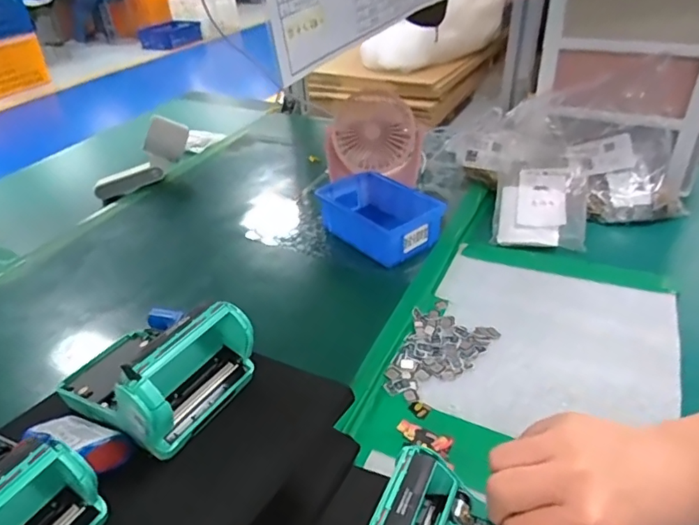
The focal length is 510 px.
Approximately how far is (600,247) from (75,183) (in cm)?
250.7

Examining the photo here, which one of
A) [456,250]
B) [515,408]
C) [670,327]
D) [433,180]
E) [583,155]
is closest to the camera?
[515,408]

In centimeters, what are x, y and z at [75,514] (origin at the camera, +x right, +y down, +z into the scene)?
(-13.7, 12.5, 25.3)

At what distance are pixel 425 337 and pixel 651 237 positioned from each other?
363mm

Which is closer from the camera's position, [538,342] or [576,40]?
[538,342]

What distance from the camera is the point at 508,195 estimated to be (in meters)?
0.682

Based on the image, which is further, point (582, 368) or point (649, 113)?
point (649, 113)

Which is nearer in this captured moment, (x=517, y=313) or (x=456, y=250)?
(x=517, y=313)

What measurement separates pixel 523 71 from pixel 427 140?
19.4 centimetres

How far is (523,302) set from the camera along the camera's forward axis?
54.6 centimetres

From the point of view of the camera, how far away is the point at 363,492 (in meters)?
0.370

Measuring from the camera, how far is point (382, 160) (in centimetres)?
69.8

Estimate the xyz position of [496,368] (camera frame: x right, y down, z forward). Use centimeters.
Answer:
(13.7, 9.9, 47.1)

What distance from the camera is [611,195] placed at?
2.197ft

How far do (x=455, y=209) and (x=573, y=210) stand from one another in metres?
0.154

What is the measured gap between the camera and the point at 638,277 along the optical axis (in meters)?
0.576

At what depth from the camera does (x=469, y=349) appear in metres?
0.488

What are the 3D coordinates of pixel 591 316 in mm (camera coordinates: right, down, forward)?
(249, 56, 522)

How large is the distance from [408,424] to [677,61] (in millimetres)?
576

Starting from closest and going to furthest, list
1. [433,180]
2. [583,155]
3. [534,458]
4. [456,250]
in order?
[534,458] < [456,250] < [583,155] < [433,180]

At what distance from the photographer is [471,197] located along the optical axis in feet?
2.451

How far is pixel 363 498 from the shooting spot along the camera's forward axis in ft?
1.201

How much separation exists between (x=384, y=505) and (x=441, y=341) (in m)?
0.223
